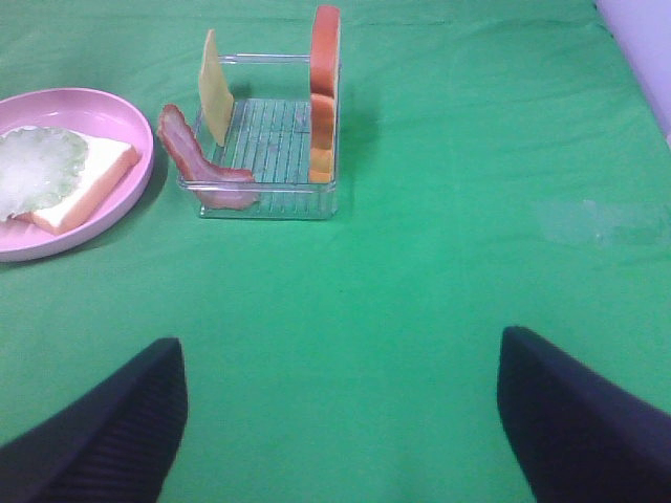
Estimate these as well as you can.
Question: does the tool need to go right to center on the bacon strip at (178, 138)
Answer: No.

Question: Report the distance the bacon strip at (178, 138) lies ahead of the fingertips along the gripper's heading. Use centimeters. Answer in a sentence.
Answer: Projected onto the approach axis, the distance from the fingertips to the bacon strip at (178, 138) comes to 33.6 cm.

